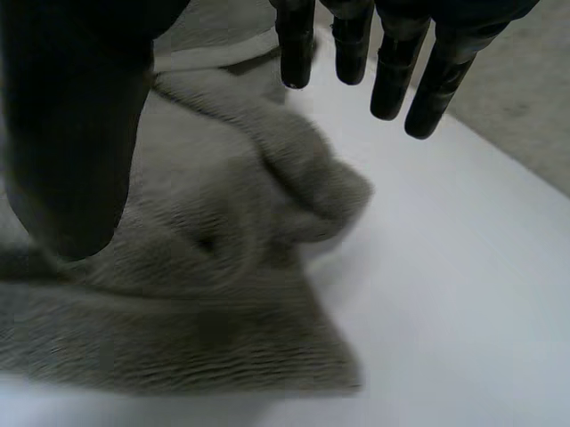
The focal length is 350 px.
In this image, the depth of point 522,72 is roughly 0.591 metres.
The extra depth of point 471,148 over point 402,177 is 0.138 metres.
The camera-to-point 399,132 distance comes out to 0.521 metres.
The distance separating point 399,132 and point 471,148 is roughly 0.163 metres.
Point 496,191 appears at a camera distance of 0.523 metres.
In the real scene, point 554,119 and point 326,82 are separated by 0.396 metres, point to point.
